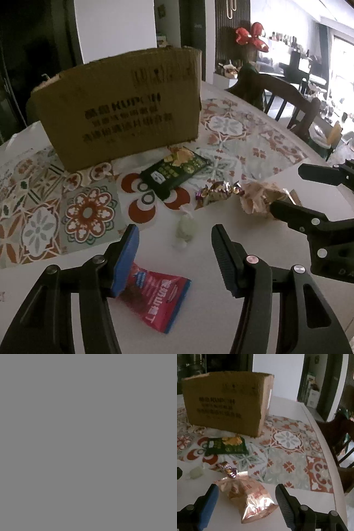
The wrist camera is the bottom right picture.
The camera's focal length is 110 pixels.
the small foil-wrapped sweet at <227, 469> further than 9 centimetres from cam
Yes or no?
Yes.
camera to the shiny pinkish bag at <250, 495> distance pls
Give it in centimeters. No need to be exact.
Approx. 12 centimetres.
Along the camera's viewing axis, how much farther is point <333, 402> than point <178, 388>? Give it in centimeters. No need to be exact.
Approx. 145 centimetres.
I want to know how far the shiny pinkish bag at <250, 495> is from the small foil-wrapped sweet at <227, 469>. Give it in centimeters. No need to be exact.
Approx. 6 centimetres.
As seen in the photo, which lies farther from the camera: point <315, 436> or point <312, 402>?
Point <312, 402>.
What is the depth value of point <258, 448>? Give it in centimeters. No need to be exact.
Approx. 25 centimetres.
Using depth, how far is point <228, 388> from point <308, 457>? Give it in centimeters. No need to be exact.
Approx. 24 centimetres.
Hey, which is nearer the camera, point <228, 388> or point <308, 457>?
Point <228, 388>.
